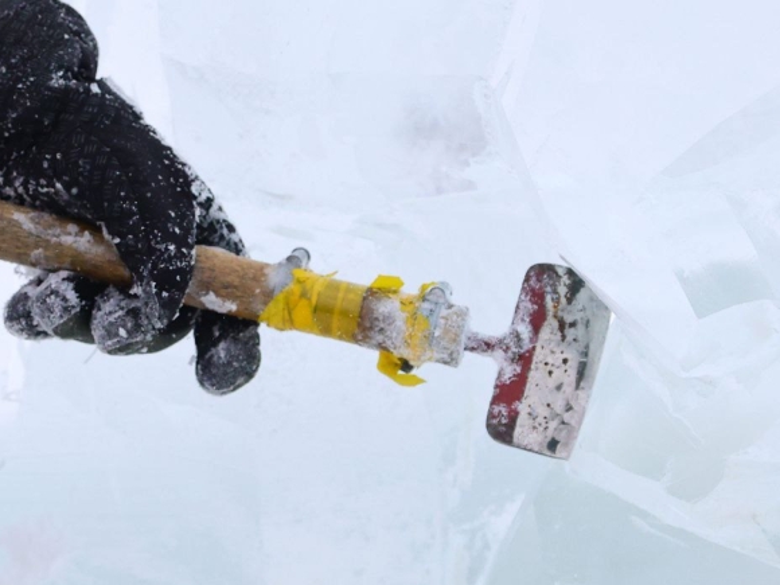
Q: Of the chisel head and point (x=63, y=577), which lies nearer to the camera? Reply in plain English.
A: Depth-wise, of the chisel head and point (x=63, y=577), the nearer is the chisel head.
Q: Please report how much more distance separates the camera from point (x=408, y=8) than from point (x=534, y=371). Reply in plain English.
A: Along the optical axis, point (x=408, y=8) is offset behind point (x=534, y=371) by 22.7 centimetres.
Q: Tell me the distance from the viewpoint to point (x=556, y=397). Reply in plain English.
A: The range from the camera to point (x=556, y=397) is 57.4 centimetres.
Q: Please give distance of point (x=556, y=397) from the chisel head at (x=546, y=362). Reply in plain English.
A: The estimated distance from the chisel head at (x=546, y=362) to point (x=556, y=397) is 2.1 centimetres.
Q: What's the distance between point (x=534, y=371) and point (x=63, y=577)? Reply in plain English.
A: Measured in 3D, the distance from point (x=534, y=371) to point (x=63, y=577) is 45.8 centimetres.
